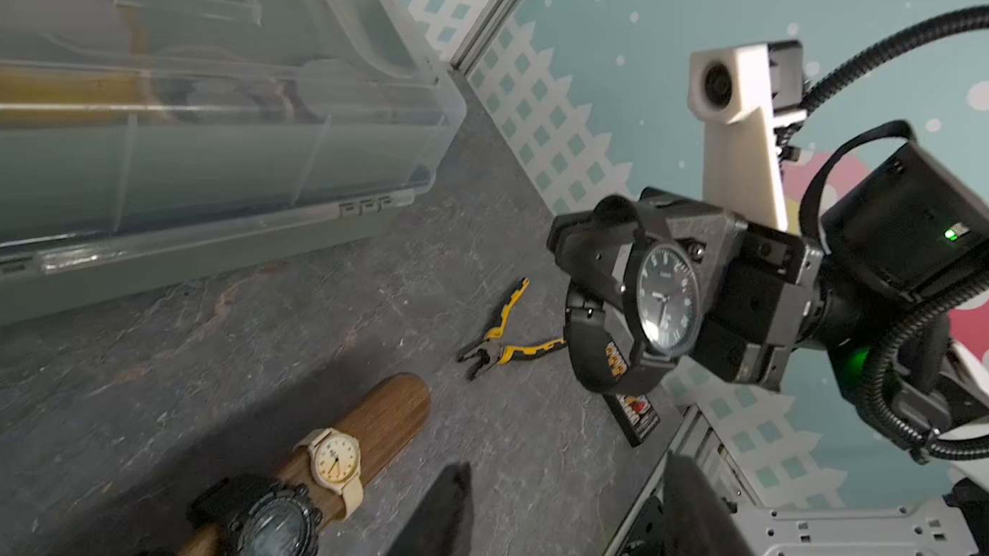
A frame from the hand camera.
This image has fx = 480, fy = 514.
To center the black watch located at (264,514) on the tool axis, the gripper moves 17.8 centimetres to the left and 18.3 centimetres down.
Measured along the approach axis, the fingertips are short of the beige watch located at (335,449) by 16.6 centimetres.
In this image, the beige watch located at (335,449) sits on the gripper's left.
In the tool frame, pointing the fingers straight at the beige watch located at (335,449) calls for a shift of 16.1 centimetres to the left and 19.5 centimetres down.
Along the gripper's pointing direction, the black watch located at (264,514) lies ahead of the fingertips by 11.5 centimetres.
